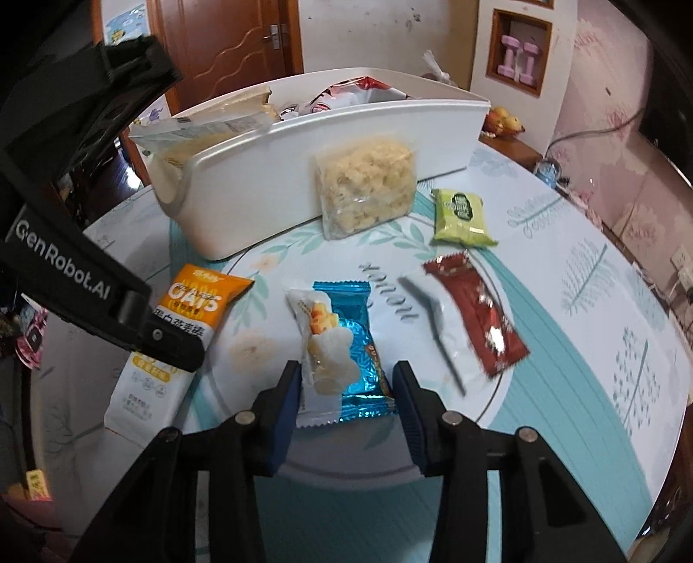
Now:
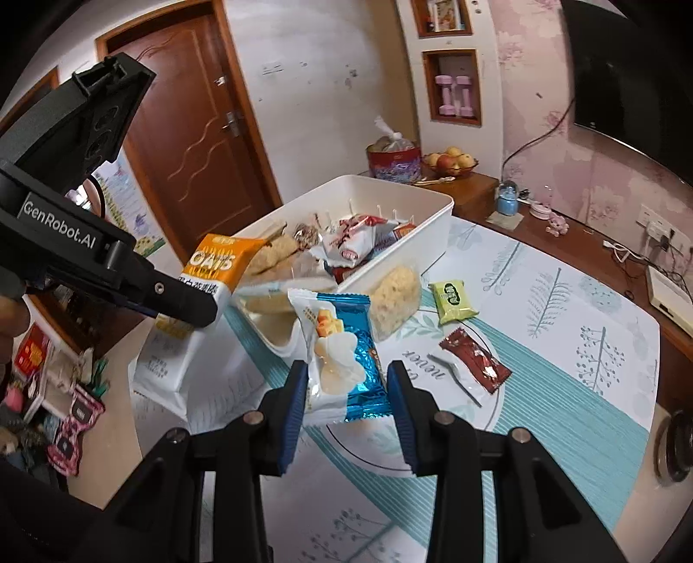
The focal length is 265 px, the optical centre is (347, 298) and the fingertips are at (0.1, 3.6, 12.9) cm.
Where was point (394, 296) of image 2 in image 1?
[369, 170]
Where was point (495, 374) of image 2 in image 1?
[503, 346]
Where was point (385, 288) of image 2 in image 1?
[358, 156]
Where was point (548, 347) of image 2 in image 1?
[582, 336]
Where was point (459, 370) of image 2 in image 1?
[445, 317]
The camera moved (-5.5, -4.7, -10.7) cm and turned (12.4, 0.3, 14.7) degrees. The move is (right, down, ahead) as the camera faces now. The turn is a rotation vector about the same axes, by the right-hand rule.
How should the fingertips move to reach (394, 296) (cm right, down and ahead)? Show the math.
Same point in image 1: (369, 170)
Lens distortion: too large to triangulate
Estimated depth ≈ 28.2 cm
Right of the camera = (x - centre x) * depth / focal length = (394 - 347) * 28.2 / 265 = 5.0 cm
Down from the camera = (y - centre y) * depth / focal length = (296 - 298) * 28.2 / 265 = -0.2 cm
From the fingertips = (right, down, depth) - fingertips = (5.0, -0.2, 28.2) - (0.1, 3.6, 12.9) = (4.9, -3.8, 15.3) cm
Would the fingertips close on that exact spot? no
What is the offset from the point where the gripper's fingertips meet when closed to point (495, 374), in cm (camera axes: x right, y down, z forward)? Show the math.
Same point in image 1: (503, 346)
Lens distortion: too large to triangulate
Estimated depth ≈ 23.4 cm
Right of the camera ≈ 15.2 cm
Down from the camera ≈ 7.8 cm
From the fingertips = (right, down, depth) - fingertips = (15.2, 7.8, 23.4) - (0.1, 3.6, 12.9) = (15.1, 4.2, 10.5) cm
Would the fingertips close on that exact spot? no
